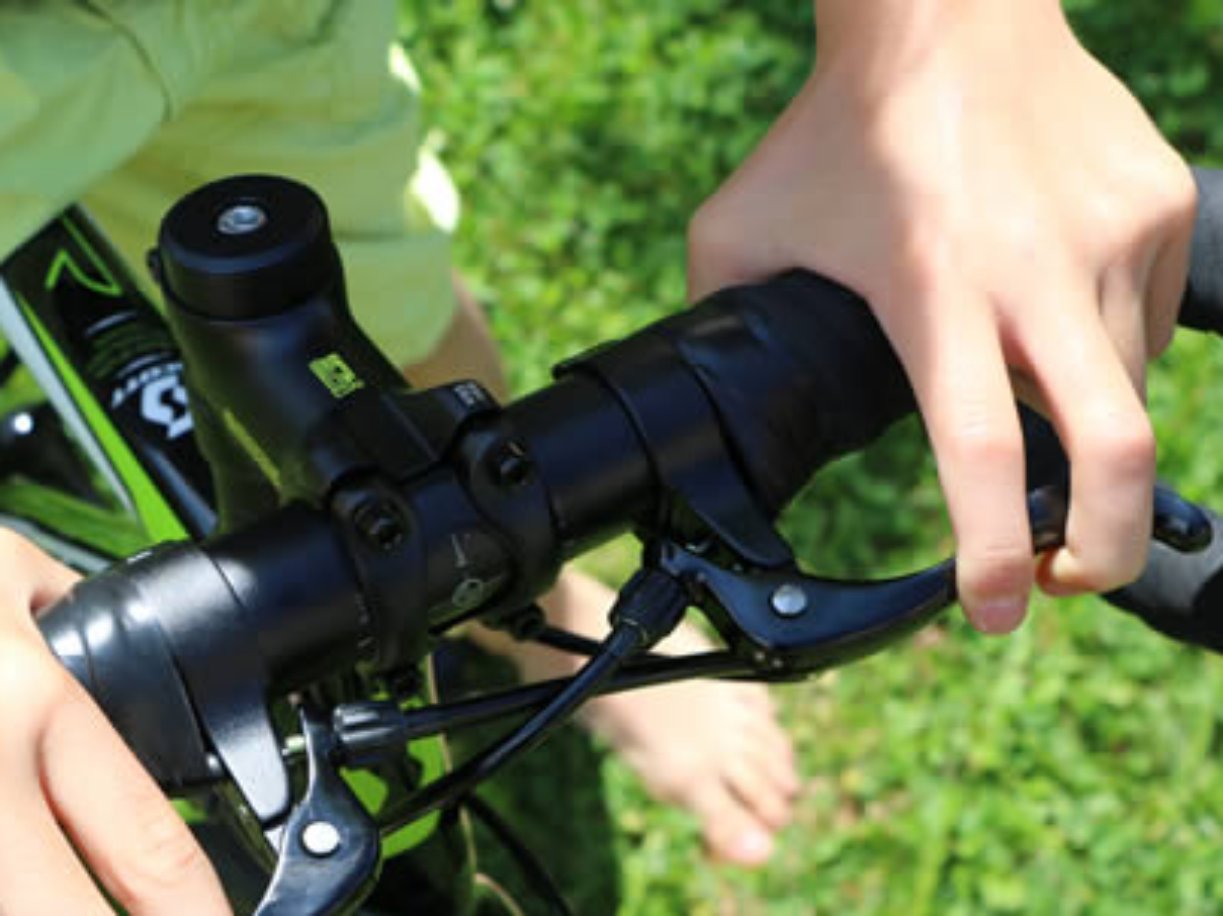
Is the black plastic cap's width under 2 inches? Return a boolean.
True

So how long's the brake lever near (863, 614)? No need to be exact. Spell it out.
Four inches.

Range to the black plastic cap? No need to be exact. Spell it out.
Twenty inches.

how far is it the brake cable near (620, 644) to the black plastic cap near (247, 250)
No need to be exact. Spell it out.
Four inches.

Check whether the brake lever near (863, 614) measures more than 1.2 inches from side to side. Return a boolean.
False

